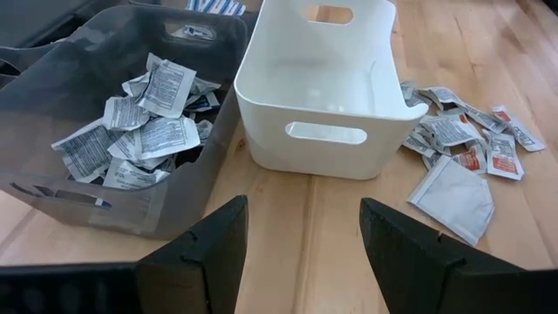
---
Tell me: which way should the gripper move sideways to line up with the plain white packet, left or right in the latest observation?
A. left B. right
B
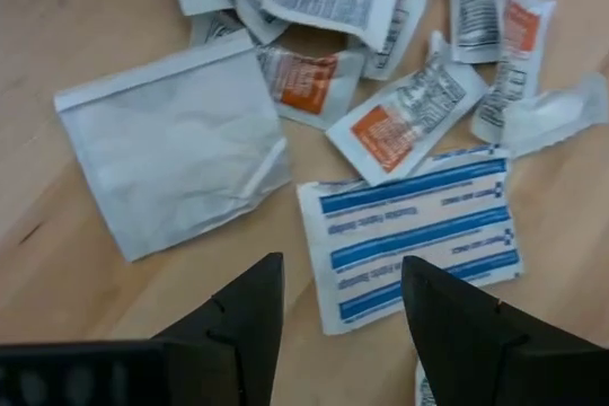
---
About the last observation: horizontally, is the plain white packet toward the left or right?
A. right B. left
B
